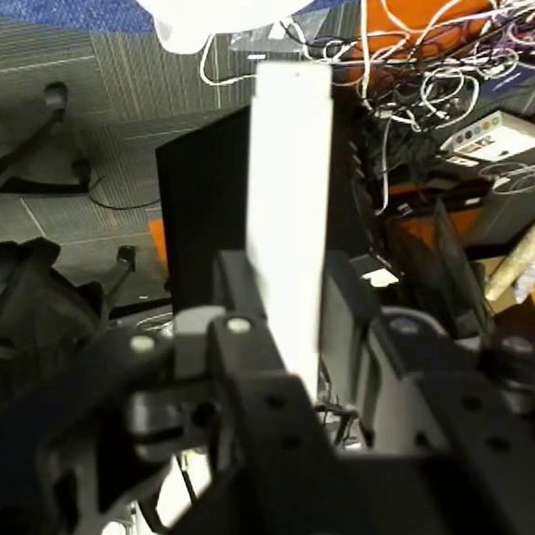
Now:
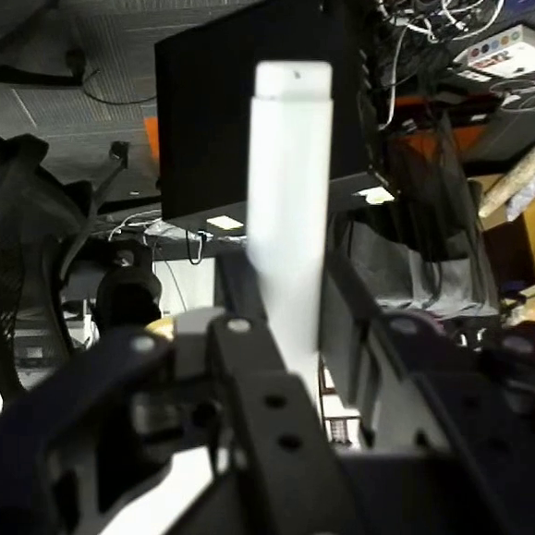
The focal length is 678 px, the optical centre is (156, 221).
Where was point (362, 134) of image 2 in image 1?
[360, 219]
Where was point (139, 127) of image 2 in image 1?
[144, 230]
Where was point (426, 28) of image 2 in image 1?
[409, 118]
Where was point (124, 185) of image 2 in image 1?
[133, 289]
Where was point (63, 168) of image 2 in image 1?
[73, 275]
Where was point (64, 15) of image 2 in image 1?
[69, 127]
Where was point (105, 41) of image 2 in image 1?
[109, 149]
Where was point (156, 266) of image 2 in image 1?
hidden
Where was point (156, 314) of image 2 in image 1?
hidden
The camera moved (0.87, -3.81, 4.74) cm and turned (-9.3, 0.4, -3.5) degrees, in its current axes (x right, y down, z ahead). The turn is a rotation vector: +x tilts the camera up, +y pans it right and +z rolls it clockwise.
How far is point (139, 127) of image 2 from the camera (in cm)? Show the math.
In image 1: (144, 230)
Lens distortion: small
Corrected for the turn = (144, 230) rotated by (9.3, -0.4, 3.5) degrees = (142, 118)
Parallax in y = 118 - 127 = -9 px, too small to triangulate
Depth by eye ~ 237.4 cm
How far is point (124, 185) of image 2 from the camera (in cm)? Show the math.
In image 1: (133, 289)
Lens distortion: small
Corrected for the turn = (133, 289) rotated by (9.3, -0.4, 3.5) degrees = (128, 177)
Parallax in y = 177 - 185 = -8 px, too small to triangulate
Depth by eye ~ 287.7 cm
